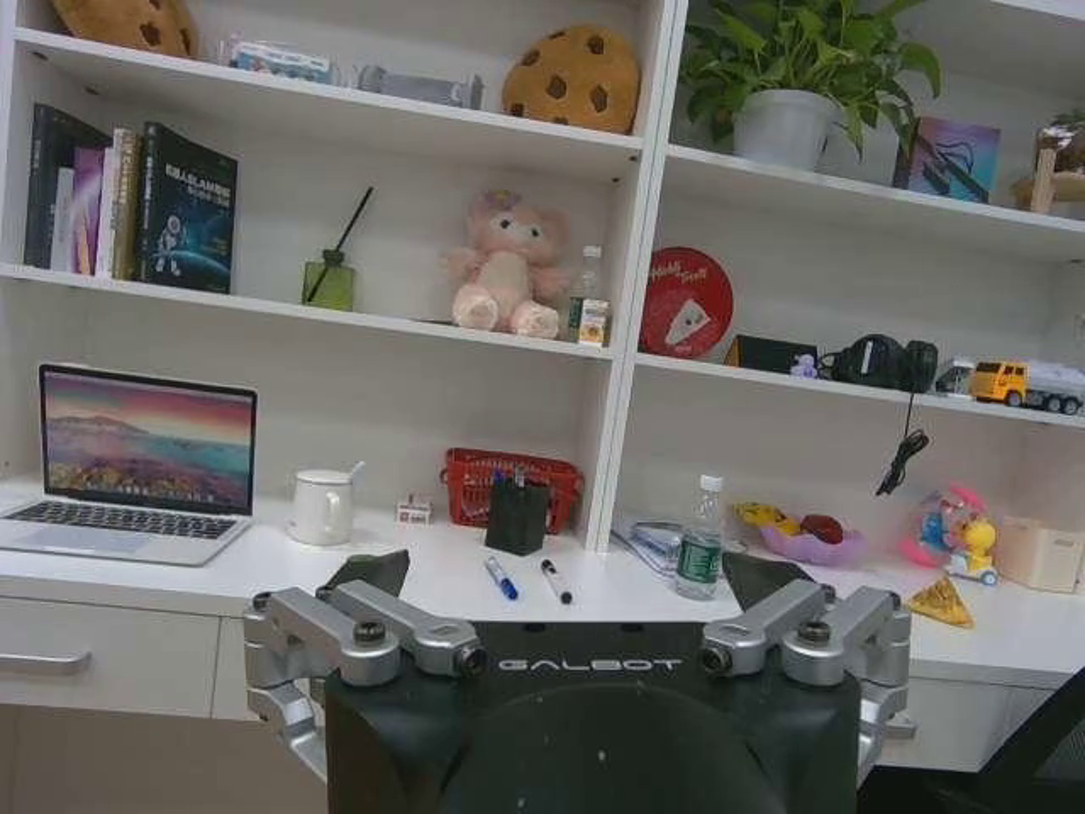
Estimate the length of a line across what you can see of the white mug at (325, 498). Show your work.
True size: about 10.5 cm
Edge pixels: (319, 544), (329, 470)
Apparent size = sqrt((329 - 319)^2 + (544 - 470)^2) = 75 px
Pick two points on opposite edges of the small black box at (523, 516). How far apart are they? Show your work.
True size: about 9.1 cm
Edge pixels: (489, 513), (547, 519)
Apparent size = sqrt((547 - 489)^2 + (519 - 513)^2) = 58 px
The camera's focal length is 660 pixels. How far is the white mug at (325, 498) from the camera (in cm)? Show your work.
Distance from the camera = focal length * true size / apparent size = 660 * 10.5 / 75 = 92.4 cm
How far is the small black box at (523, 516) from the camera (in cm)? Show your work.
Distance from the camera = focal length * true size / apparent size = 660 * 9.1 / 58 = 103.6 cm
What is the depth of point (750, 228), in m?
1.30
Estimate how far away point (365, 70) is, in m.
1.05
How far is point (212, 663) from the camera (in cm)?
72.6
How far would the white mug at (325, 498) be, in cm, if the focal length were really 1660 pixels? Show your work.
Distance from the camera = focal length * true size / apparent size = 1660 * 10.5 / 75 = 232.4 cm
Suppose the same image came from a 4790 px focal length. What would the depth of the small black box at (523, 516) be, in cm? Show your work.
Distance from the camera = focal length * true size / apparent size = 4790 * 9.1 / 58 = 751.5 cm
